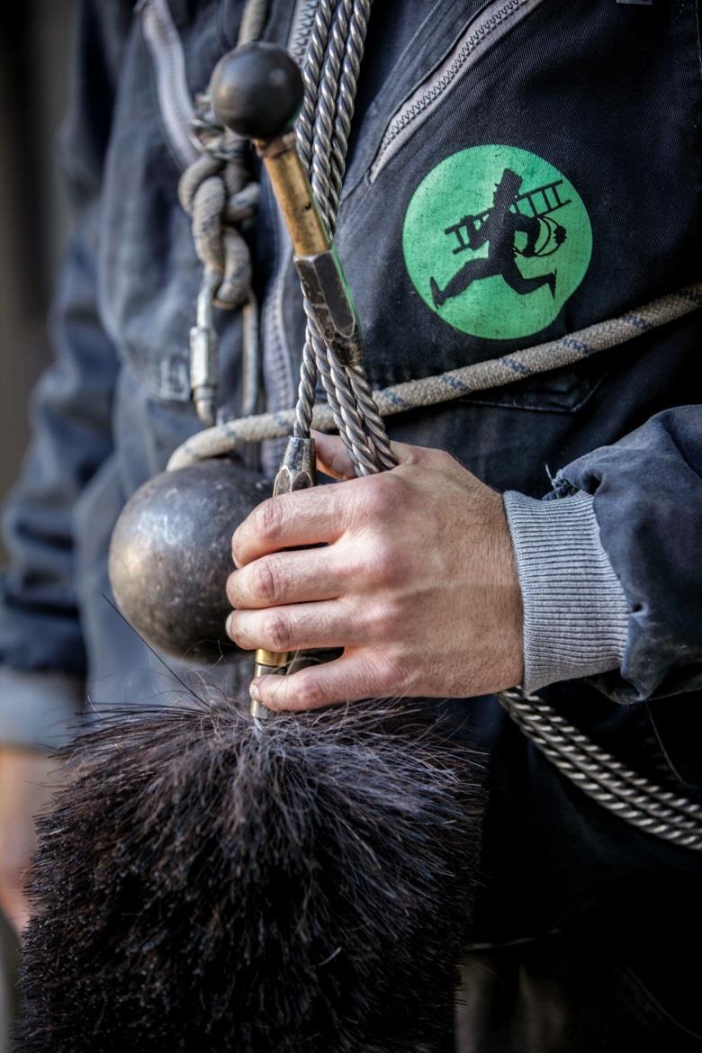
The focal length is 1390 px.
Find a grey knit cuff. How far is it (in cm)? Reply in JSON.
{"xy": [565, 589], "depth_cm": 47.5}
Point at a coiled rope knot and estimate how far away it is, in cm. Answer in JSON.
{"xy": [220, 206], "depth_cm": 58.1}
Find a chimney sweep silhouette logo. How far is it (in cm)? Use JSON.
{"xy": [497, 241], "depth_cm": 51.6}
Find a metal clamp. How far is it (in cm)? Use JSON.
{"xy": [205, 351], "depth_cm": 59.0}
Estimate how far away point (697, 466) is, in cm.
48.5
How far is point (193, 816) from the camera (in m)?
0.45
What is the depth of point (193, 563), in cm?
53.1
